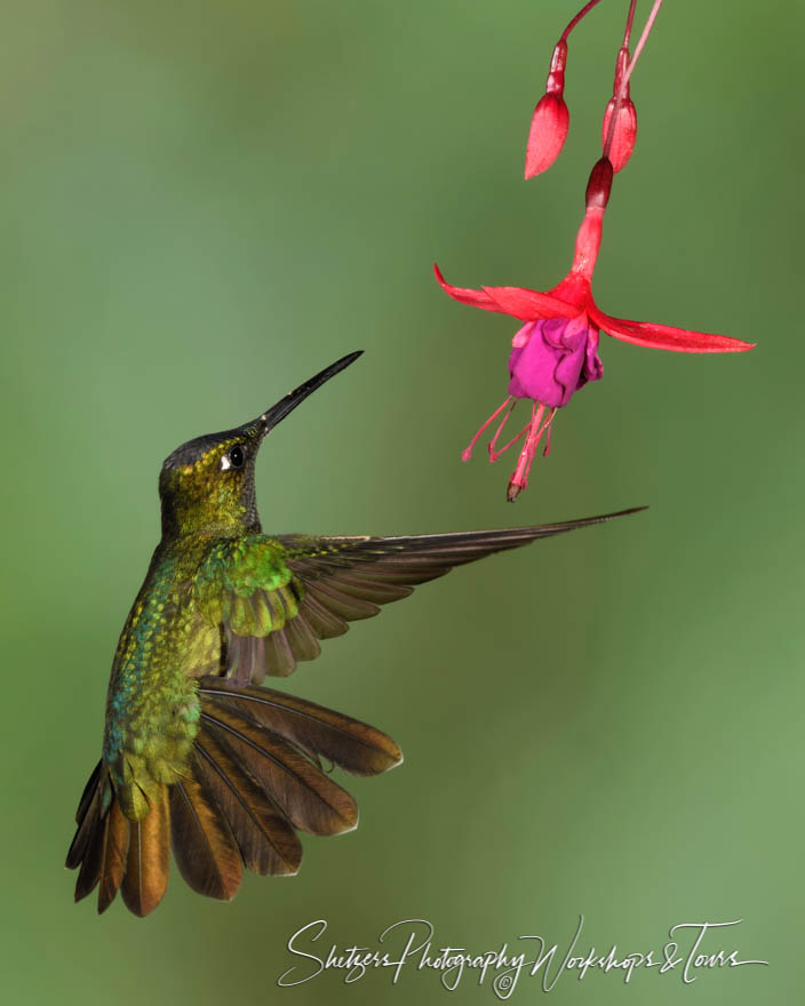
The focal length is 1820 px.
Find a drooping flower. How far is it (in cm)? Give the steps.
Pixel: (567, 335)
Opposite edges: (492, 458), (612, 167)
Span in the image = sqrt((612 - 492)**2 + (458 - 167)**2) = 315 px
True span ~ 5.4 cm
Distance from the camera = focal length * true span / span in the image = 1820 * 5.4 / 315 = 31.2 cm
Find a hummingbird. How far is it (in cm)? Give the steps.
Pixel: (217, 663)
Opposite edges: (140, 915), (359, 352)
Span in the image = sqrt((359 - 140)**2 + (915 - 352)**2) = 604 px
True span ~ 12.0 cm
Distance from the camera = focal length * true span / span in the image = 1820 * 12.0 / 604 = 36.2 cm
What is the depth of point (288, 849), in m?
0.349
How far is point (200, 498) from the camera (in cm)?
36.9
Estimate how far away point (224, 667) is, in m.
0.368
